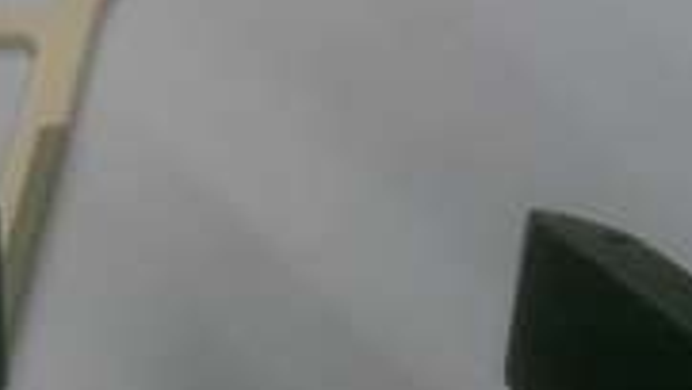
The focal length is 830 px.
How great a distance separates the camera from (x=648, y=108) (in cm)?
20.8

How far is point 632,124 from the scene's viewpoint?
205mm

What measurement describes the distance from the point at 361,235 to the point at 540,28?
0.070 meters

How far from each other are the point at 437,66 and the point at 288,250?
5.8cm

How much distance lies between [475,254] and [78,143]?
3.49 inches

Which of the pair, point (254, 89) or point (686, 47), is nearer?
point (254, 89)

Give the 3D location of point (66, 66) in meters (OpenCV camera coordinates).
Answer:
(-0.062, -0.029, 0.178)

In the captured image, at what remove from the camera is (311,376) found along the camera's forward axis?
16.8 cm

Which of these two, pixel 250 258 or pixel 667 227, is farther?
pixel 667 227

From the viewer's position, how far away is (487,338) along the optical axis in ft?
0.586

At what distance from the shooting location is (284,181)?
182 mm

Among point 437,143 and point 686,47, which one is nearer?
point 437,143

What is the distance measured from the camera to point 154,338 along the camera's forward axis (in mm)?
164

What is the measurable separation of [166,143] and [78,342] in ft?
0.156

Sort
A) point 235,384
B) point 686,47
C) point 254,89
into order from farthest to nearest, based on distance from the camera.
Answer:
point 686,47 → point 254,89 → point 235,384

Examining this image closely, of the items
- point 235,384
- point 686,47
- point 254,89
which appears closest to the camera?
point 235,384

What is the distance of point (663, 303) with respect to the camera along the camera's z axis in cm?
8.3

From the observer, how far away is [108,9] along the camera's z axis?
18.8cm

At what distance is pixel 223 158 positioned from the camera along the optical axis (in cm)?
18.1

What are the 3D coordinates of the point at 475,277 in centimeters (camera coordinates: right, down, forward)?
(2.6, 1.7, 18.3)

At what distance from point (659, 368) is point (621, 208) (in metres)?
0.119

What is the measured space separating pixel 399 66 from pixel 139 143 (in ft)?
0.207

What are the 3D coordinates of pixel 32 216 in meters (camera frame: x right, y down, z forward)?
(-0.065, 0.004, 0.164)
